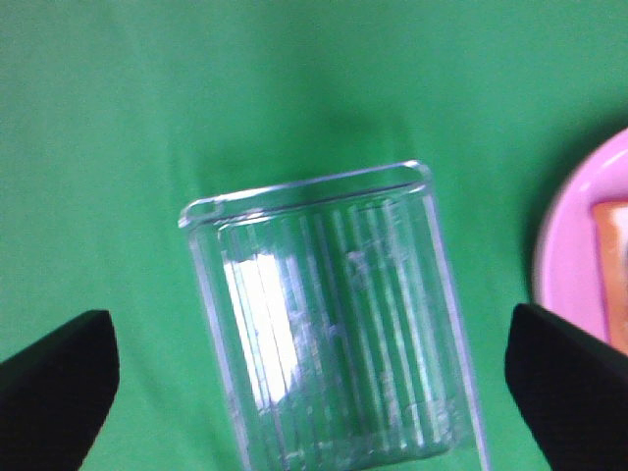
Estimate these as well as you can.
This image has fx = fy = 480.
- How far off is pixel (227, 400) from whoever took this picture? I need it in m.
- approx. 0.308 metres
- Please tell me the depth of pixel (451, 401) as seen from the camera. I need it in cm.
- approx. 31.0 centimetres
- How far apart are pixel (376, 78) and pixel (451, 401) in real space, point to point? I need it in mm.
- approx. 209 millimetres
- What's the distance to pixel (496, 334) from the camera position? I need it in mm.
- approx. 310 millimetres
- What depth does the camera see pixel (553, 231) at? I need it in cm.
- approx. 28.9 centimetres
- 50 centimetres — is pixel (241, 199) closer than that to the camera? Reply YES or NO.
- YES
